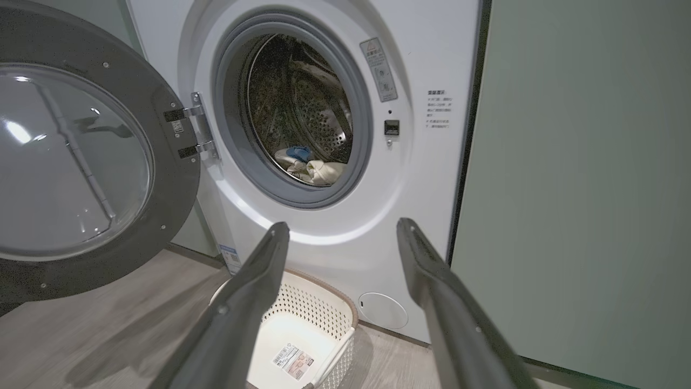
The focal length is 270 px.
[request] Can you tell how far the point at (319, 259) is from the camera?
[A] 0.581 m
[B] 0.402 m
[C] 0.841 m
[reply] A
[request] The point at (440, 308): more than 0.04 m from the lens or not?
[A] No
[B] Yes
[reply] B
[request] Is the point at (637, 279) less than 0.1 m out from the lens?
[A] Yes
[B] No
[reply] B
[request] Tell me if the point at (255, 50) is nearer to the camera than 1 m.
[A] Yes
[B] No
[reply] A
[request] When you look at this photo, can you tell me which of the two, the point at (379, 300) or the point at (318, 21), is positioned farther away from the camera that took it?
[A] the point at (379, 300)
[B] the point at (318, 21)
[reply] A
[request] Can you tell how far the point at (73, 35) is from the camera?
[A] 0.735 m
[B] 0.173 m
[C] 0.357 m
[D] 1.517 m
[reply] C
